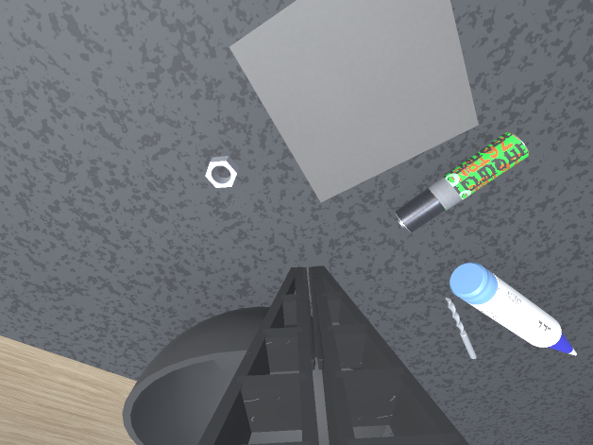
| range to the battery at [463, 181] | 4.0 in. |
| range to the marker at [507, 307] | 4.9 in. |
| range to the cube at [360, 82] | 2.3 in. |
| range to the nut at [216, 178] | 4.1 in. |
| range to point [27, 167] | 4.1 in. |
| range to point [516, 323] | 5.1 in. |
